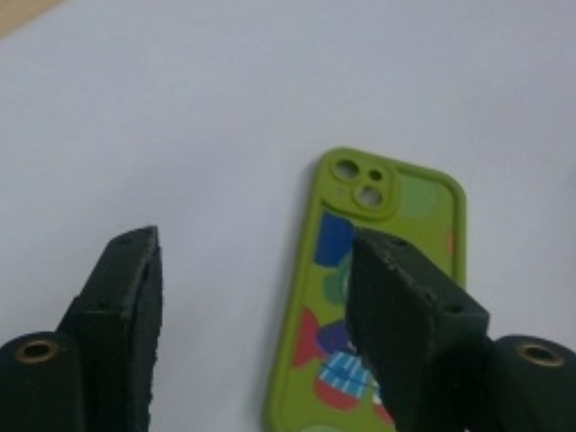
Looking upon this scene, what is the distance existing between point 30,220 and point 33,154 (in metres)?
0.041

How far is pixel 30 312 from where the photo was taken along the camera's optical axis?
0.198 metres

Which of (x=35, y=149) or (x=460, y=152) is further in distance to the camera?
(x=460, y=152)

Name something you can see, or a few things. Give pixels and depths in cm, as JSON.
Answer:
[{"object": "phone", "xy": [396, 195], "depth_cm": 25.4}]

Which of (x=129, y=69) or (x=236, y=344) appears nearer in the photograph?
(x=236, y=344)

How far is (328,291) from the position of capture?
0.719 feet

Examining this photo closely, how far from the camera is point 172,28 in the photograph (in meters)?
0.310

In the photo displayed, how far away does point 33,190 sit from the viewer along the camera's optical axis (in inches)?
9.03

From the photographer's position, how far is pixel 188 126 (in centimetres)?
26.9

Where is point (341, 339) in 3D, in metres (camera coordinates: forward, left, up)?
(0.208, -0.021, -0.051)

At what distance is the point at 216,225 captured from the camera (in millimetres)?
239

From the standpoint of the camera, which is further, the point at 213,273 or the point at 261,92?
the point at 261,92

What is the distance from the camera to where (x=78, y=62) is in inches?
11.05

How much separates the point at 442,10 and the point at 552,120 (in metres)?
0.107

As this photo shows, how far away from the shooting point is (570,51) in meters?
0.363

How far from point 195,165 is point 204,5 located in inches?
5.23

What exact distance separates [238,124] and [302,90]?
4.8 centimetres

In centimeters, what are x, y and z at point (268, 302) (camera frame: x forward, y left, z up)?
(22.3, 0.9, -3.9)
